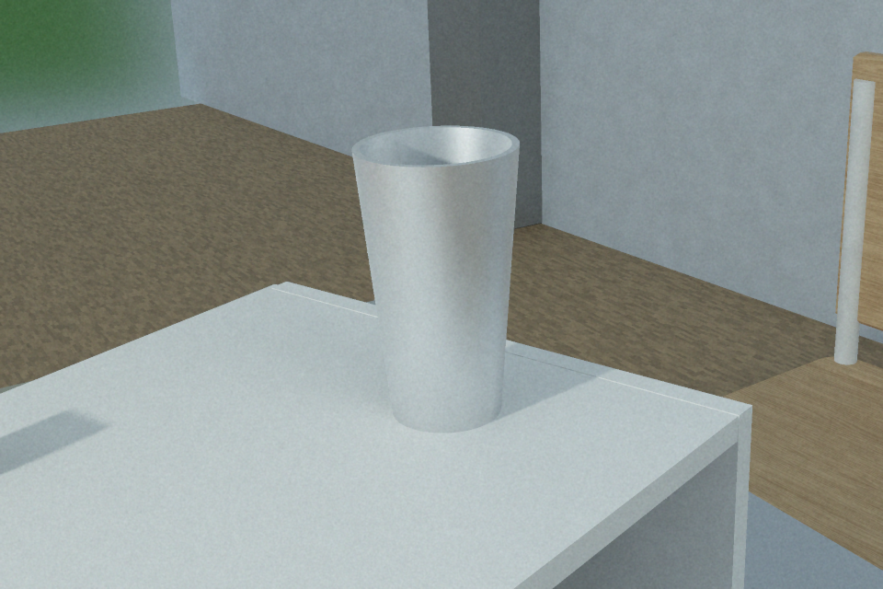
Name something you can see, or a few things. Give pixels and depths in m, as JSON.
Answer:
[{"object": "cup", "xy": [441, 267], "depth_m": 0.505}]

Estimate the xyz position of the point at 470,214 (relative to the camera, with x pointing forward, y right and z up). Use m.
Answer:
(0.499, 0.011, 0.030)

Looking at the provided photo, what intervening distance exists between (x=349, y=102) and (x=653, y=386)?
159.24 inches

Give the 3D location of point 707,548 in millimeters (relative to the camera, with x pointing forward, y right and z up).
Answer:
(572, 116, -111)

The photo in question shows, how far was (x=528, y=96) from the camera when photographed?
3638 millimetres

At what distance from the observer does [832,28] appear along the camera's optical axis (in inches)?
109.97

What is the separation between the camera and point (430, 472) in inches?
19.93

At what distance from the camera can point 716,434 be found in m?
0.53

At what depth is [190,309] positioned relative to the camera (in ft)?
10.65

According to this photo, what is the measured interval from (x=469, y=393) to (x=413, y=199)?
8.7 centimetres

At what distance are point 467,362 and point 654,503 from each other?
9.2 cm

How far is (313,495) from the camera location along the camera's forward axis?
19.40 inches

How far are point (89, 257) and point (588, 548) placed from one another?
336.9 cm

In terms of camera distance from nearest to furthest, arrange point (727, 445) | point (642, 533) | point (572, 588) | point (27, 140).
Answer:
point (727, 445) < point (642, 533) < point (572, 588) < point (27, 140)

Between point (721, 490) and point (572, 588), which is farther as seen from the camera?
point (572, 588)

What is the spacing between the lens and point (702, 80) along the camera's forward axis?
3140 mm

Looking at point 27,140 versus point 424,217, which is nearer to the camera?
point 424,217

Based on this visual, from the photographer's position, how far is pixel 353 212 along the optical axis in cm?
397.2
